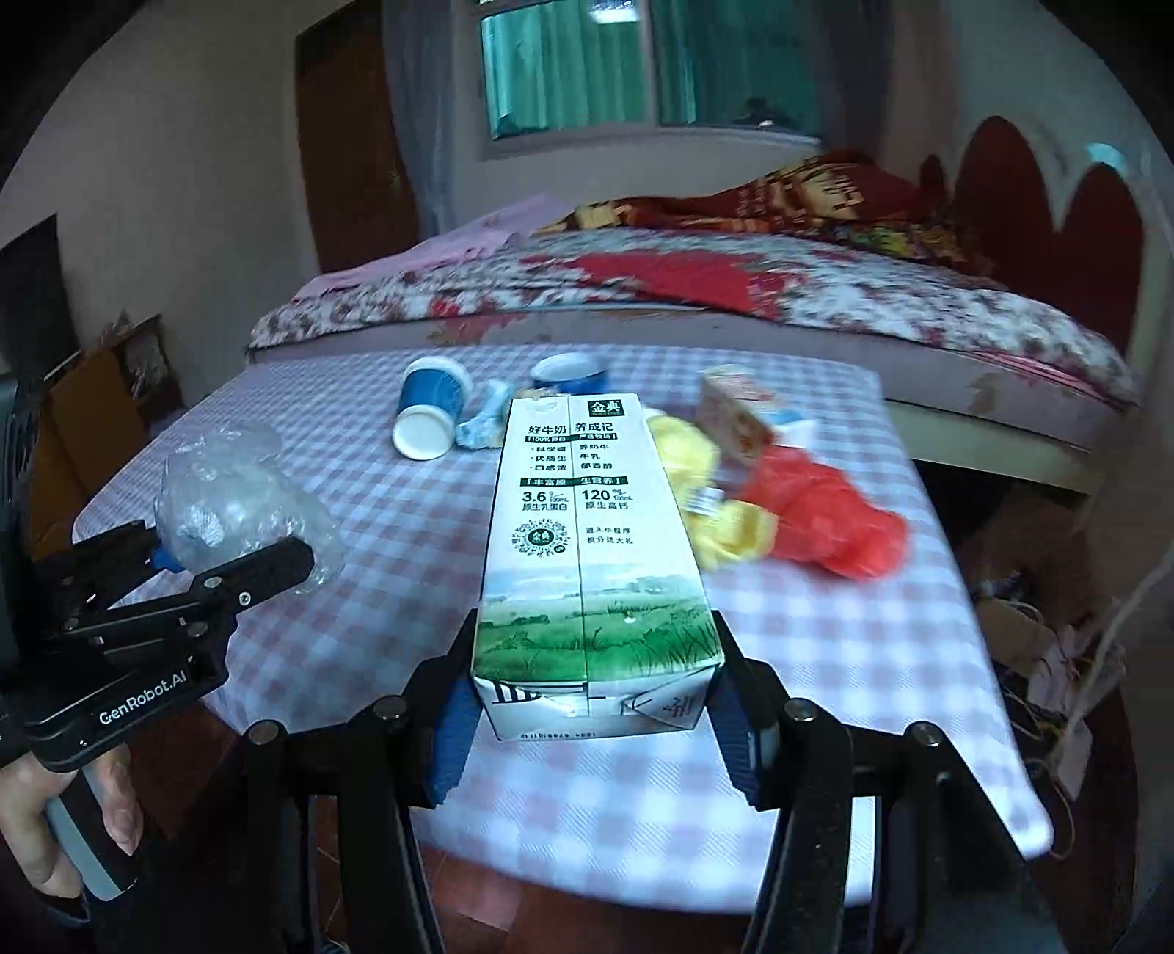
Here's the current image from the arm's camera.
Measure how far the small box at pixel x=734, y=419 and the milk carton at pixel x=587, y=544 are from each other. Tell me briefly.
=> Roughly 243 millimeters in a straight line.
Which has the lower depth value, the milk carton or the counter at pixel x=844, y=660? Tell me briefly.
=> The milk carton, it seems.
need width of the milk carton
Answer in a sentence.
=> My estimate is 53 millimeters.
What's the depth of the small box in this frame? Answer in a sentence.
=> Its depth is about 318 millimeters.
